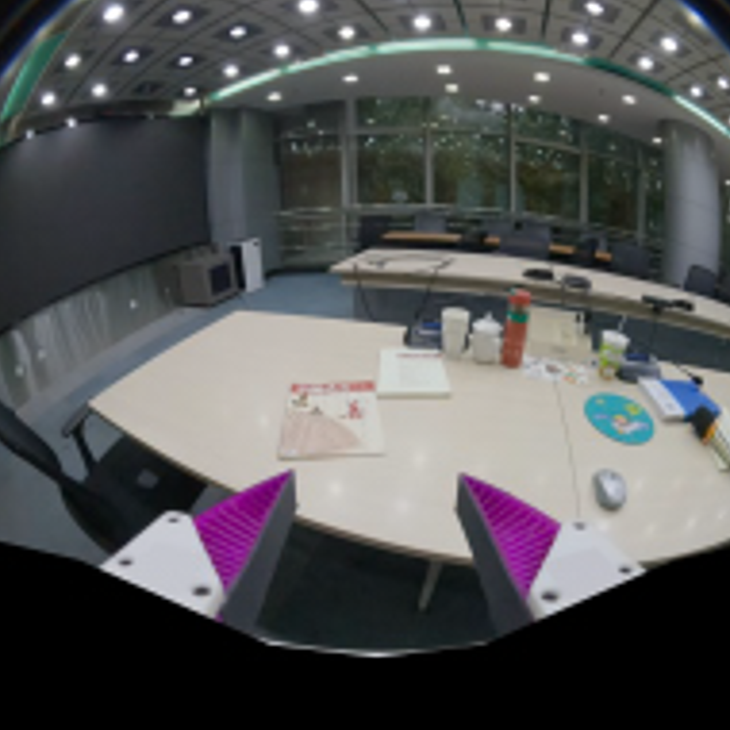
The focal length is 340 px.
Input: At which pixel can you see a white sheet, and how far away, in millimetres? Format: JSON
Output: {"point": [413, 374], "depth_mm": 903}
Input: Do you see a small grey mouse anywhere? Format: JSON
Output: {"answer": true}
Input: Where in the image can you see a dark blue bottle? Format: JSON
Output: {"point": null}
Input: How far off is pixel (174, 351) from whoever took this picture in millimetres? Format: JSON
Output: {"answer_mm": 1134}
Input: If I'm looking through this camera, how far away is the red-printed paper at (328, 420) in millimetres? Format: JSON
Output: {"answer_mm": 751}
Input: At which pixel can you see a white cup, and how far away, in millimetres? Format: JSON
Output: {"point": [455, 328], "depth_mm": 942}
